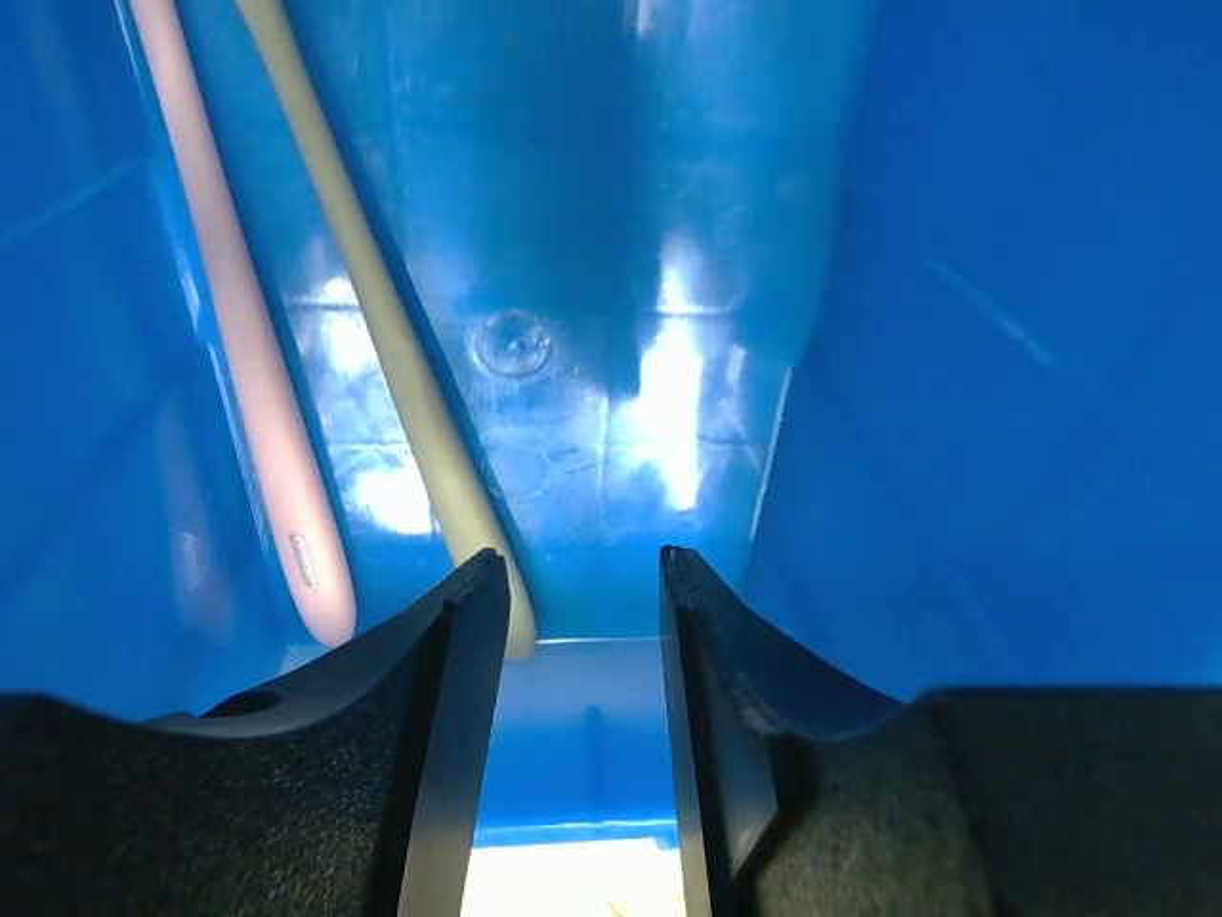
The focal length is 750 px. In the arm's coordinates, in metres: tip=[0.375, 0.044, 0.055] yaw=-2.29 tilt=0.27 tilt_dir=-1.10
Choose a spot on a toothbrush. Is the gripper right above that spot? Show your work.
Toothbrush: at (312, 558)
Going straight down, the gripper lands at: (570, 455)
Offset right in the image ≈ -0.063 m
Offset up in the image ≈ -0.019 m
Image right, in the arm's axes = (cos(yaw), sin(yaw)) = (cos(-2.29), sin(-2.29)) = (-0.659, -0.752)
Image up, in the arm's axes = (-sin(yaw), cos(yaw)) = (0.752, -0.659)
Move = offset right × image right + offset up × image up = -0.063 × (-0.659, -0.752) + (-0.019) × (0.752, -0.659) = (0.027, 0.060) m
Goal = tip + move = (0.375, 0.044) + (0.027, 0.060) = (0.402, 0.104) m
Length of the move = √(0.027² + 0.060²) = 0.066 m
Lined up (within 0.02 m)? 0.066 ≥ 0.02, so no
